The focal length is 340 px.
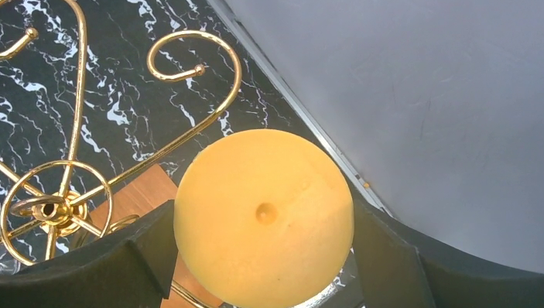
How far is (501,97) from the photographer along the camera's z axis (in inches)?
9.93

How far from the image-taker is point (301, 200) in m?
0.134

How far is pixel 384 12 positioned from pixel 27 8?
589 mm

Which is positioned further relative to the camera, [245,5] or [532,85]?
[245,5]

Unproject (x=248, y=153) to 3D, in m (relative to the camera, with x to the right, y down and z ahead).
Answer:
(-0.009, 0.000, 0.136)

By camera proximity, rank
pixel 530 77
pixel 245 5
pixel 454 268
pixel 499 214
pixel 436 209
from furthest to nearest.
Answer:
1. pixel 245 5
2. pixel 436 209
3. pixel 499 214
4. pixel 530 77
5. pixel 454 268

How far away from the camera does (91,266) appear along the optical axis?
75 mm

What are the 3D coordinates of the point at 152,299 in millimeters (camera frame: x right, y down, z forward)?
(-39, 48, 107)

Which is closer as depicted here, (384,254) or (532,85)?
(384,254)

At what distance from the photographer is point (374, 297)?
0.371 feet

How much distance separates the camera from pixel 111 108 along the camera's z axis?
1.729ft

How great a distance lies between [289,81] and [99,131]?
0.312 m

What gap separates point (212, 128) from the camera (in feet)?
1.747

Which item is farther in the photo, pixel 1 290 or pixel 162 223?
pixel 162 223

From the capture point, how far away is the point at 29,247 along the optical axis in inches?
17.94

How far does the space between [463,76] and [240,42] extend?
400 mm

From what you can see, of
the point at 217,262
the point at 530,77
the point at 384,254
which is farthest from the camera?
the point at 530,77

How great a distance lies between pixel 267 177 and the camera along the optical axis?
5.29 inches

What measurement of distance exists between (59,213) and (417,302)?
0.167m

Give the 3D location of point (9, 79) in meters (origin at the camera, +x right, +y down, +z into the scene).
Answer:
(-0.413, -0.117, 0.526)

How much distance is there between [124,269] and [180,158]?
43.9 centimetres

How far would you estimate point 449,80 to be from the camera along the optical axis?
284 mm
